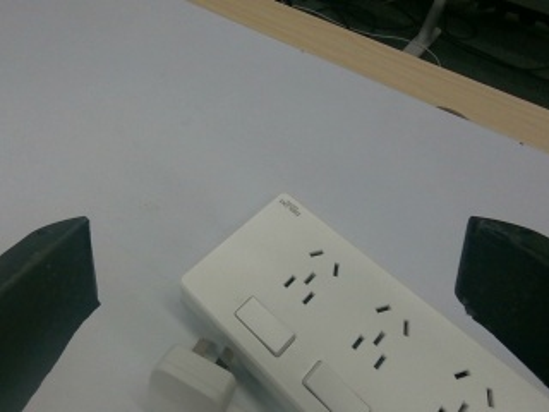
For the point at [119, 294] versus the point at [271, 163], closer to the camera is the point at [119, 294].
Between the power strip at [357, 335] and the point at [215, 96], the one more in the foreground is the power strip at [357, 335].
Between the point at [376, 359] and the point at [470, 98], the lens is nearest to the point at [376, 359].
As the crow flies, the power strip at [357, 335] to the point at [215, 96] is 8.6 inches.
Relative to the camera, the point at [462, 165] sits at a depth of 11.6 inches.
Along the camera's viewing axis, the point at [331, 131] is 11.8 inches out.
